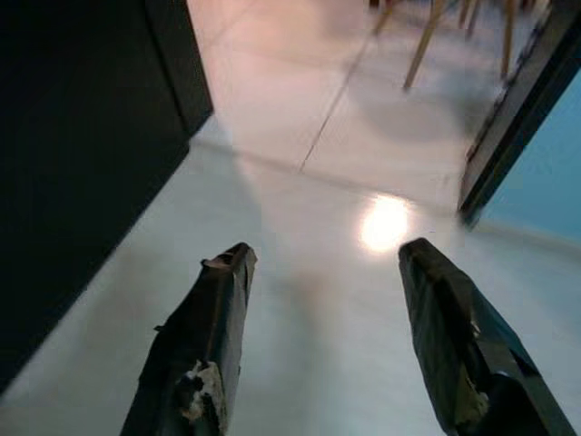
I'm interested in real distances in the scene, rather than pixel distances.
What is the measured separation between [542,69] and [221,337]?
2.413 feet

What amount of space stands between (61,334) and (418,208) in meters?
0.864

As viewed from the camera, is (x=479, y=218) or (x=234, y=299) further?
(x=479, y=218)

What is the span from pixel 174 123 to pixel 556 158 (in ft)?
2.787

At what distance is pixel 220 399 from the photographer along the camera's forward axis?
0.222 ft

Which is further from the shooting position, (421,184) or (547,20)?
(421,184)

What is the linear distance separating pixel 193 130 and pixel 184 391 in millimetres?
1067

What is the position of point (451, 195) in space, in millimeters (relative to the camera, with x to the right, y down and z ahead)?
(409, -45, 919)

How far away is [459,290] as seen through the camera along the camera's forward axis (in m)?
0.075

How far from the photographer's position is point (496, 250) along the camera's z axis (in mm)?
833

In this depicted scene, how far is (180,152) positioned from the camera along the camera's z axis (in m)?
1.020

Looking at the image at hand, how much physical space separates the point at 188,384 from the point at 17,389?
37.14 inches

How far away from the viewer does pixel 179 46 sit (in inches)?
34.98

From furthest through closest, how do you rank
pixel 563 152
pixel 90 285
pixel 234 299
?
1. pixel 90 285
2. pixel 563 152
3. pixel 234 299

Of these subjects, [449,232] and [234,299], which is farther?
[449,232]

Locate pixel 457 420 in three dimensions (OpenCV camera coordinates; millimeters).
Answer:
(32, 40, 69)

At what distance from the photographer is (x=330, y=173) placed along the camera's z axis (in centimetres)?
96.9

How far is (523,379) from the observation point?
60mm

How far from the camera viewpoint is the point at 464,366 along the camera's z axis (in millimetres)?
66

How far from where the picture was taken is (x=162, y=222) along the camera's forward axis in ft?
2.941

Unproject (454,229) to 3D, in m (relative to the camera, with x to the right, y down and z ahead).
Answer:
(0.391, 0.037, 0.864)

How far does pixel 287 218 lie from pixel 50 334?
22.78 inches

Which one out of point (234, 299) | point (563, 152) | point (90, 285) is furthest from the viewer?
point (90, 285)
